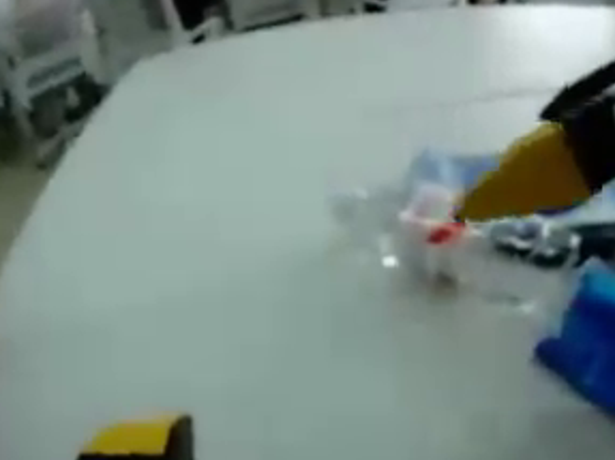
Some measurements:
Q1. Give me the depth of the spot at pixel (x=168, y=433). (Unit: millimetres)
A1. The range from the camera to the spot at pixel (x=168, y=433) is 97 millimetres.

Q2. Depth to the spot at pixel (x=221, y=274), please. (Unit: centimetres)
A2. Relative to the camera, the spot at pixel (x=221, y=274) sits at a depth of 34.0 centimetres.

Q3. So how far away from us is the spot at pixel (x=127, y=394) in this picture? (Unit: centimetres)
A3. The spot at pixel (x=127, y=394) lies at roughly 26.6 centimetres from the camera.

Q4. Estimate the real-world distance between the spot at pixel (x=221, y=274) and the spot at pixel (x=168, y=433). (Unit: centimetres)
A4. The Euclidean distance from the spot at pixel (x=221, y=274) to the spot at pixel (x=168, y=433) measures 24.6 centimetres.

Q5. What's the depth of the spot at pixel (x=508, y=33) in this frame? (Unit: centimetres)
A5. Looking through the camera, the spot at pixel (x=508, y=33) is about 77.7 centimetres away.

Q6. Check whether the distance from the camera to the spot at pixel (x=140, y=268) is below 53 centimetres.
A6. yes

